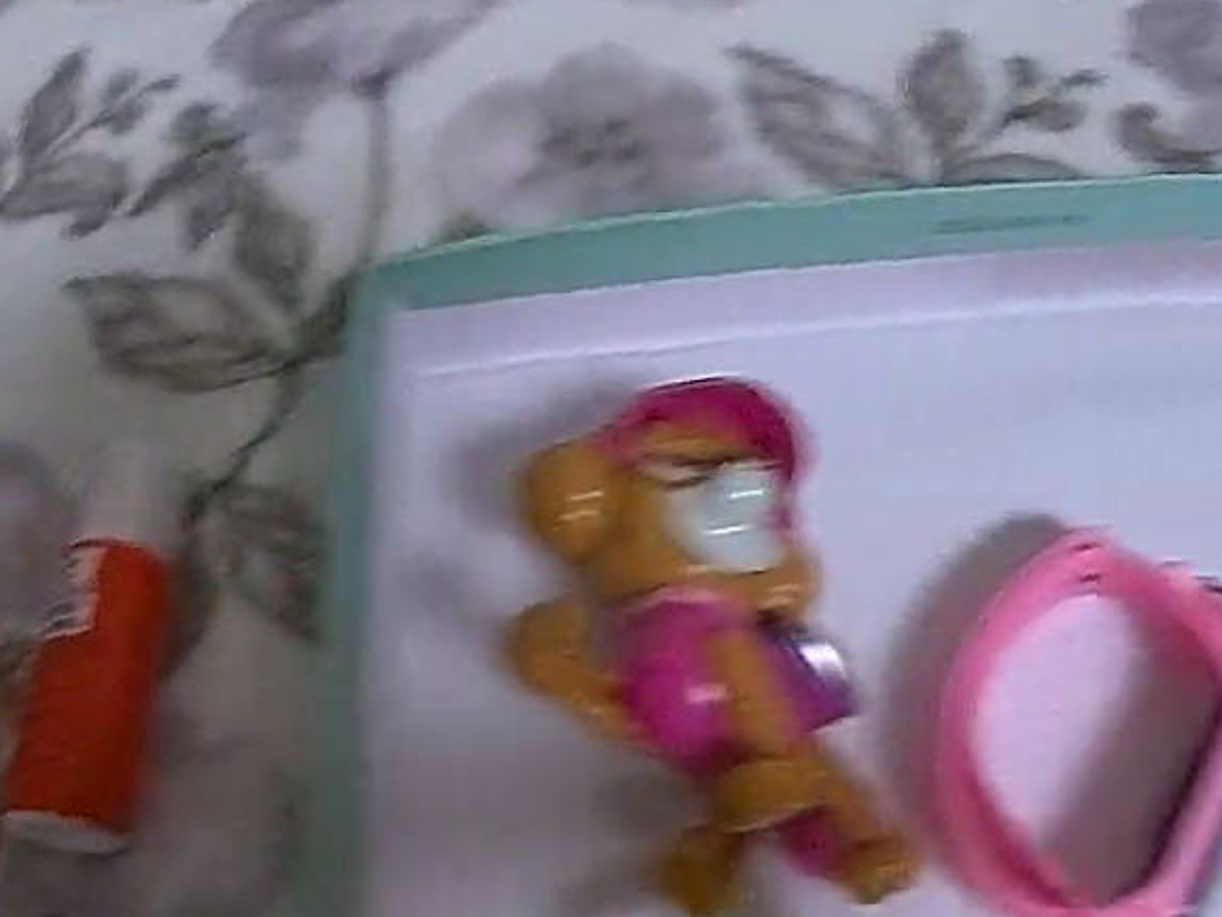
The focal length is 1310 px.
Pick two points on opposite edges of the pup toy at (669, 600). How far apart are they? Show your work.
Real span ≈ 6.9 cm
Edges: (619, 410), (739, 866)
Apparent span = sqrt((739 - 619)^2 + (866 - 410)^2) = 472 px
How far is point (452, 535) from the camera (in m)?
0.228
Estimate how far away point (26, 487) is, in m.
0.256
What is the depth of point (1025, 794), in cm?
18.9
